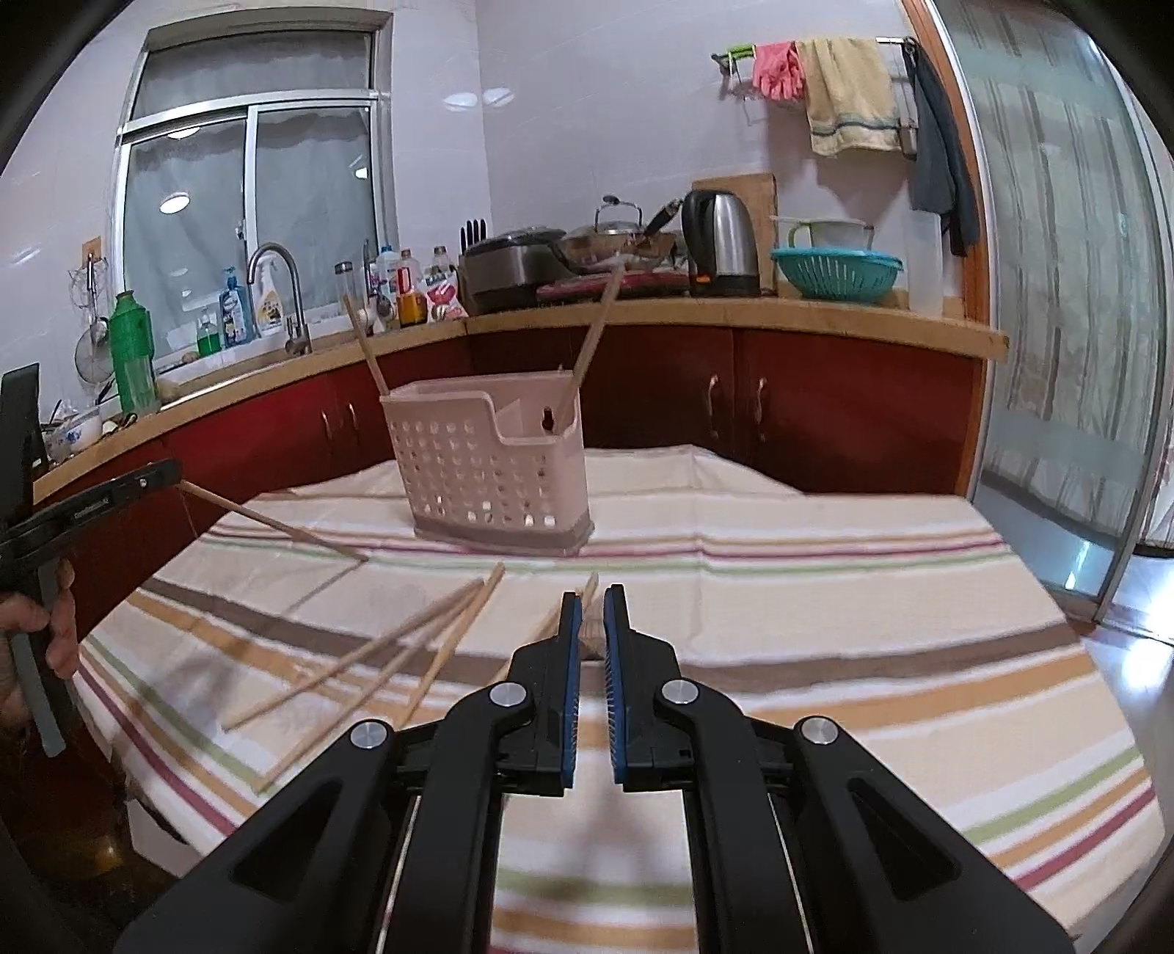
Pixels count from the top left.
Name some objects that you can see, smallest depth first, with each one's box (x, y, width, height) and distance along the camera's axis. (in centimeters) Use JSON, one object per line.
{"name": "pink plastic basket", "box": [381, 372, 212, 183], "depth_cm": 37.0}
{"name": "electric kettle", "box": [681, 189, 79, 108], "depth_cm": 72.4}
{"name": "teal plastic colander", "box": [772, 248, 131, 56], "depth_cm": 73.2}
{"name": "wooden cutting board", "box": [693, 172, 84, 119], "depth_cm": 93.7}
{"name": "blue spray bottle", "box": [219, 266, 37, 81], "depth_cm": 102.0}
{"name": "metal faucet", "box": [247, 242, 65, 113], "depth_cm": 109.4}

